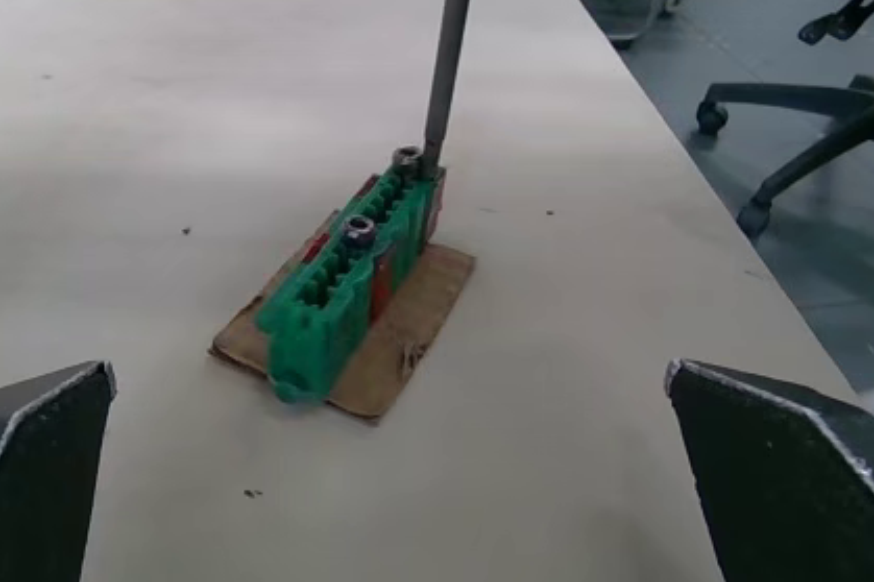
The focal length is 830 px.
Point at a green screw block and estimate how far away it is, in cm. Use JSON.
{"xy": [322, 309], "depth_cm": 11.5}
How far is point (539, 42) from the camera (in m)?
0.211
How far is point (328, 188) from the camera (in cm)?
15.8
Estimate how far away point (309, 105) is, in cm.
18.1
